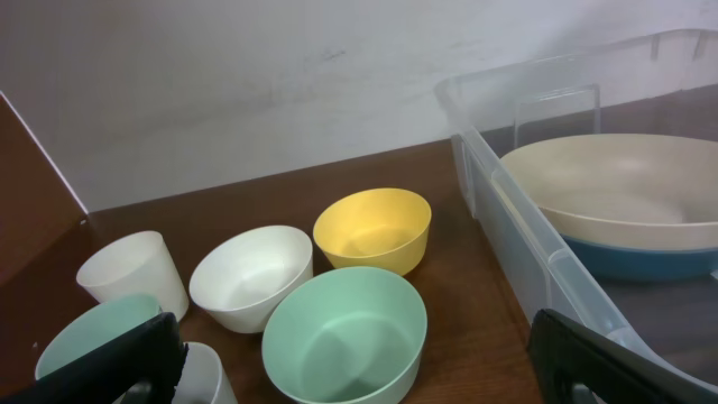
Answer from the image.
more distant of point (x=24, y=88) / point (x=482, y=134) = point (x=24, y=88)
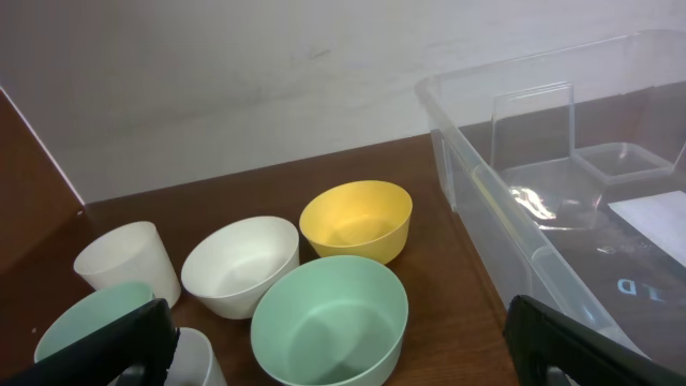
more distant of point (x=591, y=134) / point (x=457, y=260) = point (x=591, y=134)
